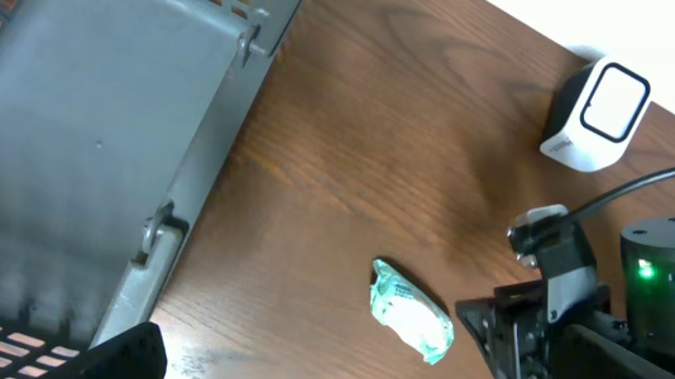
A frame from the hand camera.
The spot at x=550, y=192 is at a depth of 21.7 inches.
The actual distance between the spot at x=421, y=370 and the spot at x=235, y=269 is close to 9.8 inches.
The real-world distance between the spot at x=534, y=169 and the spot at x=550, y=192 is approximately 1.5 inches.
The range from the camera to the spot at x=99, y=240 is 17.2 inches.
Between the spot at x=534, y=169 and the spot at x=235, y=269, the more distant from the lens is the spot at x=534, y=169.
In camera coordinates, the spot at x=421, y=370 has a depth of 18.8 inches.
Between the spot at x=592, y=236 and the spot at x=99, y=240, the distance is 24.2 inches.
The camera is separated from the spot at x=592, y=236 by 21.7 inches.
